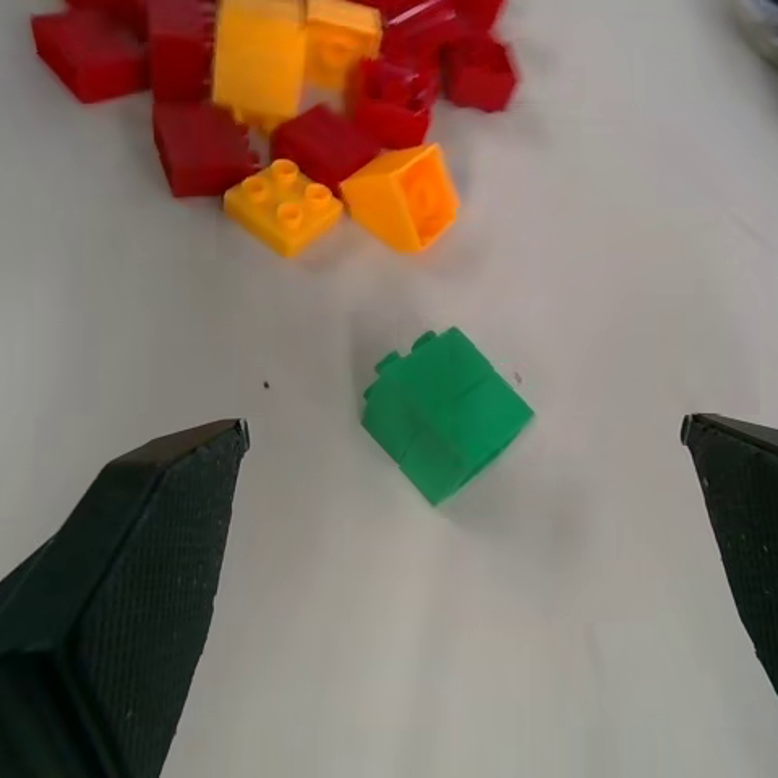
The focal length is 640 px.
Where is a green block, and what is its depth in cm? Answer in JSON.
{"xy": [444, 415], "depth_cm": 19.4}
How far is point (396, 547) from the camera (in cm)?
20.5
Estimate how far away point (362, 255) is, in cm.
25.9
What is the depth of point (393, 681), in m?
0.183
